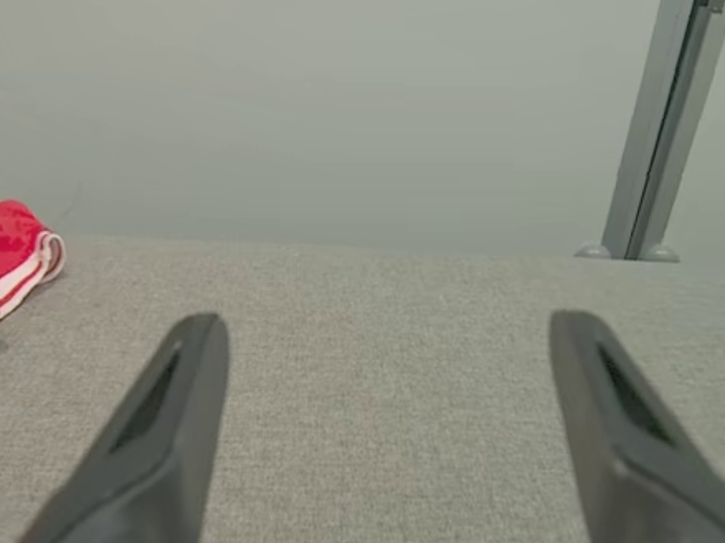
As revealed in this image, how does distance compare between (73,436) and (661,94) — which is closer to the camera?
(73,436)

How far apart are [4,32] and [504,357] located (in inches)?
20.49

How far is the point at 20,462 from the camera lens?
0.286 m

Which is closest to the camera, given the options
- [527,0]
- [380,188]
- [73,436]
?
[73,436]

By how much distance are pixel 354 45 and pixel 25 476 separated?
19.04 inches

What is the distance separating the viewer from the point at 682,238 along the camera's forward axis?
0.791 meters

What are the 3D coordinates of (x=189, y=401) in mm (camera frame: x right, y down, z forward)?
(-19, 14, 91)

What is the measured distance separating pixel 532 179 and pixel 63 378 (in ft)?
1.677

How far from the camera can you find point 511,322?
38.9 centimetres

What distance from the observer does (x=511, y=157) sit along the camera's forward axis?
2.399ft

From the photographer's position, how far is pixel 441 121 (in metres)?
0.713

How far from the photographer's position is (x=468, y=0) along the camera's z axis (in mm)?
660

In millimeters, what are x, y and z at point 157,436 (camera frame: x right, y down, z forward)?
(-21, 17, 86)

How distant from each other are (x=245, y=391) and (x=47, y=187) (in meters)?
0.486

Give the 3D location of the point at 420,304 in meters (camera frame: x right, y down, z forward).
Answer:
(0.029, 0.016, 0.403)

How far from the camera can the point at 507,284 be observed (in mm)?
430

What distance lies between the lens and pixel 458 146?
0.725m

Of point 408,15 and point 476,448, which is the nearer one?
point 476,448

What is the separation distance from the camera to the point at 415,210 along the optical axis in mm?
755

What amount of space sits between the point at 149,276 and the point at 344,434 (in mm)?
159

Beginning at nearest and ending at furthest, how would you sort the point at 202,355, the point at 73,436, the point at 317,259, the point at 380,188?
the point at 202,355 → the point at 73,436 → the point at 317,259 → the point at 380,188

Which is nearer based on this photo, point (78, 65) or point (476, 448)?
point (476, 448)

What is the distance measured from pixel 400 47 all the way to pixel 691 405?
0.434 m
